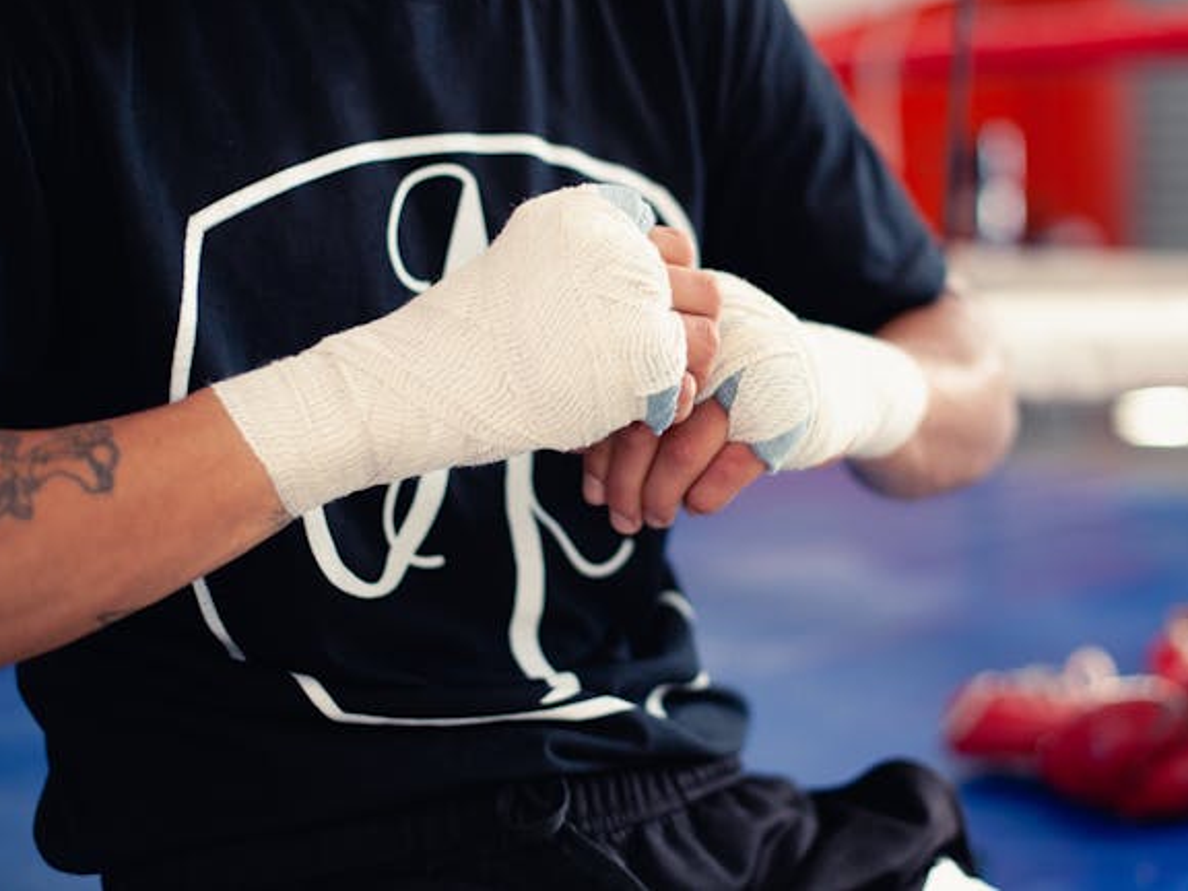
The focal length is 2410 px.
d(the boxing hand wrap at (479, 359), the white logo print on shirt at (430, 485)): 5 in
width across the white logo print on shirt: 11 in
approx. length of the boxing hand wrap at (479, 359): 7 in
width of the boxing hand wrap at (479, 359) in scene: 3 in
